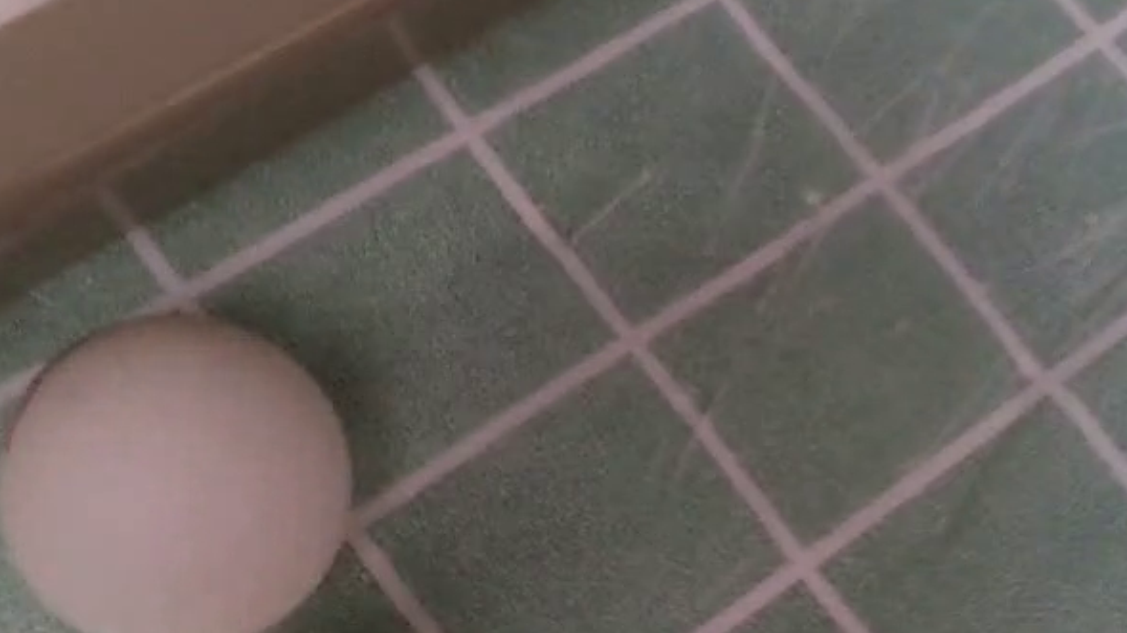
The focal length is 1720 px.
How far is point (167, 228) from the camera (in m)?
0.237
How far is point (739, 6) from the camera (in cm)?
26.7
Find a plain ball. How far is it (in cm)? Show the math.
Position in the image: (175, 458)
Opposite edges: (20, 409), (331, 565)
Size in the image = √((331 − 20)² + (565 − 409)²) = 348 px
Actual size ≈ 3.9 cm
Distance from the camera = focal length × actual size ÷ size in the image = 1720 × 3.9 ÷ 348 = 19.3 cm
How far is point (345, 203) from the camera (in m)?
0.243
